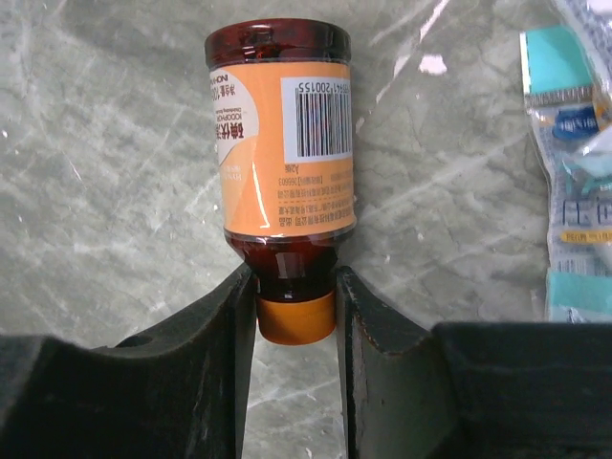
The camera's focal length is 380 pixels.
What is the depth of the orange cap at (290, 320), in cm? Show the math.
Actual span: about 2.7 cm
Edges: (258, 323), (334, 317)
Apparent span = sqrt((334 - 258)^2 + (323 - 317)^2) = 76 px
Depth = focal length * actual span / apparent span = 380 * 2.7 / 76 = 13.5 cm
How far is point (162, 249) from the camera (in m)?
0.177
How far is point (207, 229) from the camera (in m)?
0.167
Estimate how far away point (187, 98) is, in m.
0.156
